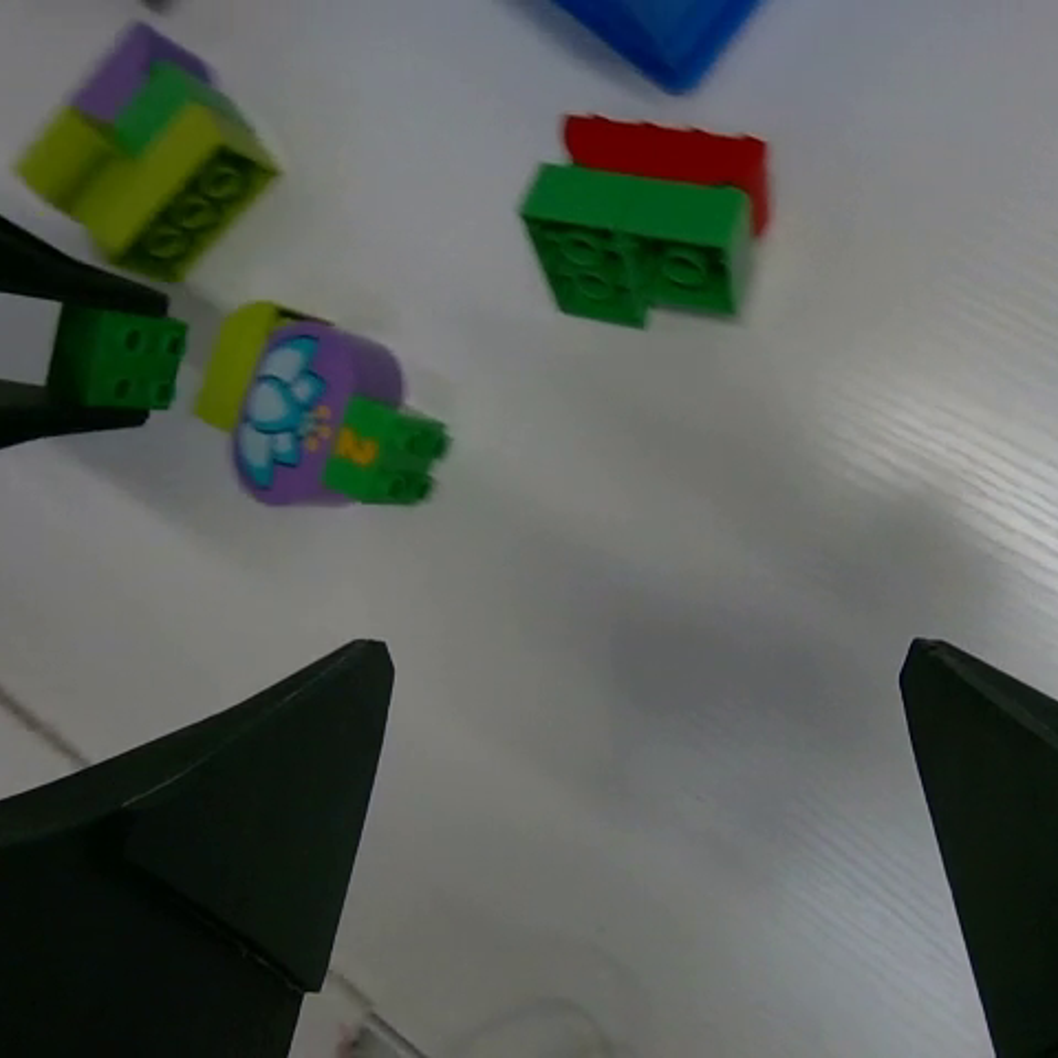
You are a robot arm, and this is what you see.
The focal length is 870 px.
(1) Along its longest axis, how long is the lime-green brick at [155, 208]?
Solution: 6.5cm
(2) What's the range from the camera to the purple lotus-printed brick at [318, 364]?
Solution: 27.9cm
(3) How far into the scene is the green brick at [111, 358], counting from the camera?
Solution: 27.0cm
